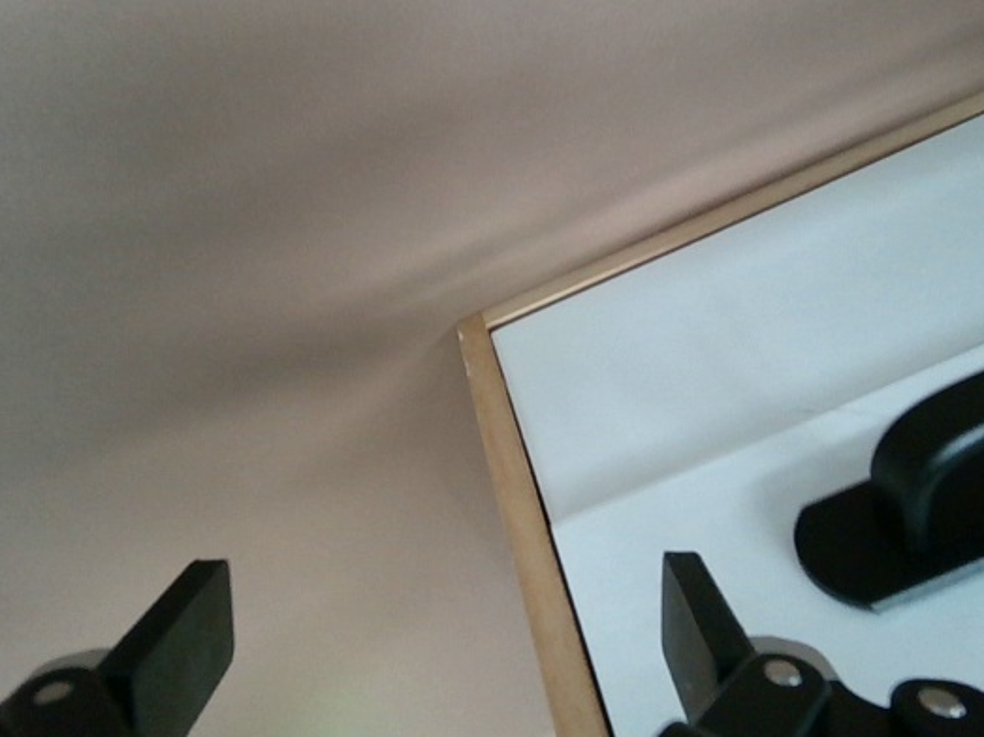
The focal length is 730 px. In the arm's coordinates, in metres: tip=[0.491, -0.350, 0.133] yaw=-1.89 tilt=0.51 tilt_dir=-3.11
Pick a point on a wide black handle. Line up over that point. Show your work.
Wide black handle: at (962, 484)
Spot straight below the gripper: (401, 272)
Error right in the image ≈ 0.118 m
Error up in the image ≈ 0.014 m (measured parallel to the ground, though from here the point appears below the landing spot)
Image right, in the arm's axes = (cos(yaw), sin(yaw)) = (cos(-1.89), sin(-1.89)) = (-0.314, -0.949)
Image up, in the arm's axes = (-sin(yaw), cos(yaw)) = (0.949, -0.314)
Move = error right · image right + error up · image up = 0.118 · (-0.314, -0.949) + 0.014 · (0.949, -0.314) = (-0.024, -0.116) m
New position = tip + move = (0.491, -0.350) + (-0.024, -0.116) = (0.467, -0.466) m
Distance to move = √((-0.024)² + (-0.116)²) = 0.118 m
Already lined up (within 0.02 m)? 0.118 ≥ 0.02, so no
